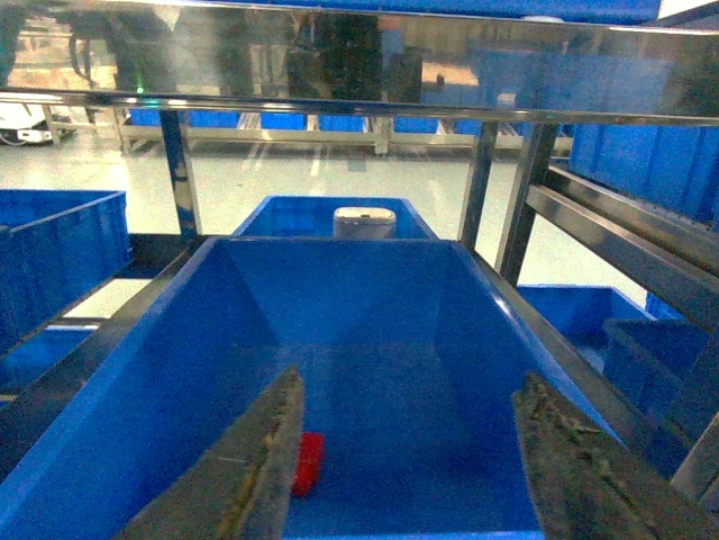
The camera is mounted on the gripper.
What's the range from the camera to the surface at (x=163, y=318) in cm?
41.2 cm.
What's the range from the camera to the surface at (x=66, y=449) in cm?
26.1 cm.
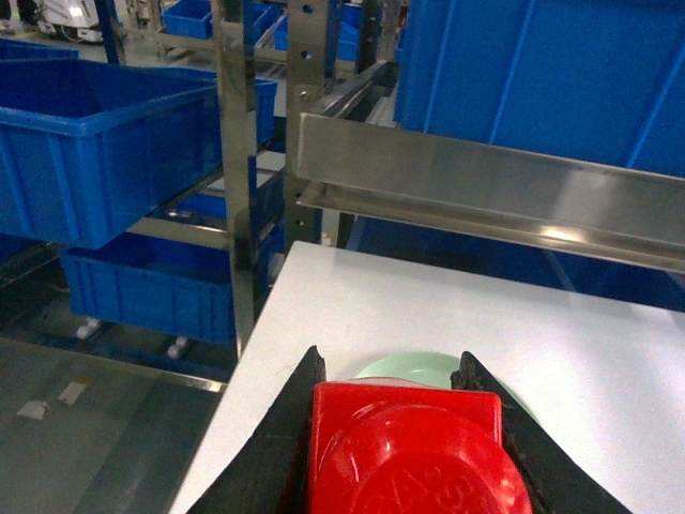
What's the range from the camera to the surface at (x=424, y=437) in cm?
6.4 cm.
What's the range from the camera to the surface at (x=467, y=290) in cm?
53.2 cm.
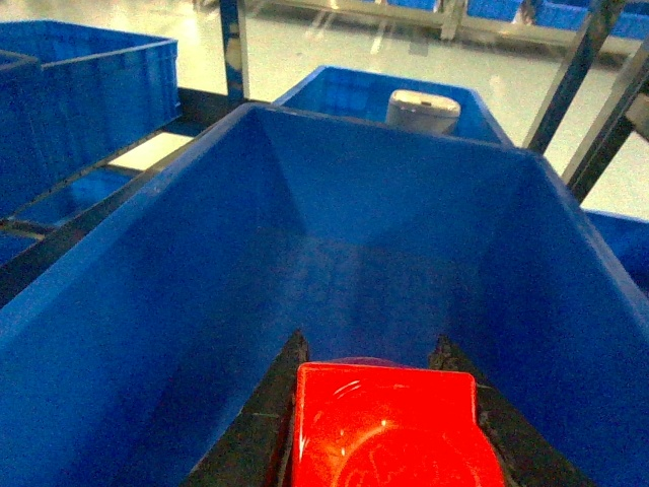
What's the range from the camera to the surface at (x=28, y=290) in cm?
20.5 cm.
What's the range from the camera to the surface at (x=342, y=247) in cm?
56.0 cm.
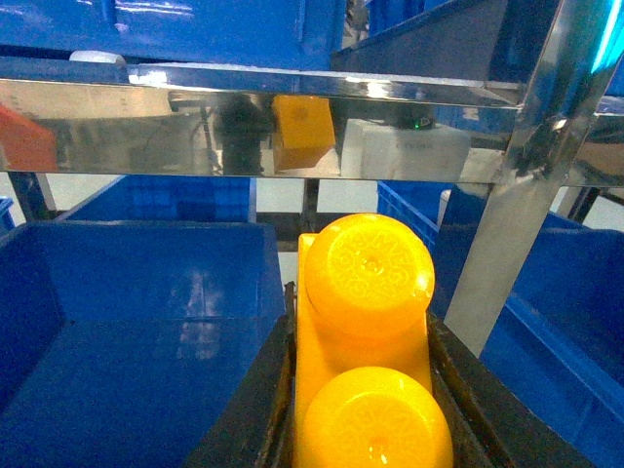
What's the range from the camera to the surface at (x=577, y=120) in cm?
18.0 cm.
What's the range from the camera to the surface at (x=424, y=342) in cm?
8.4 cm.
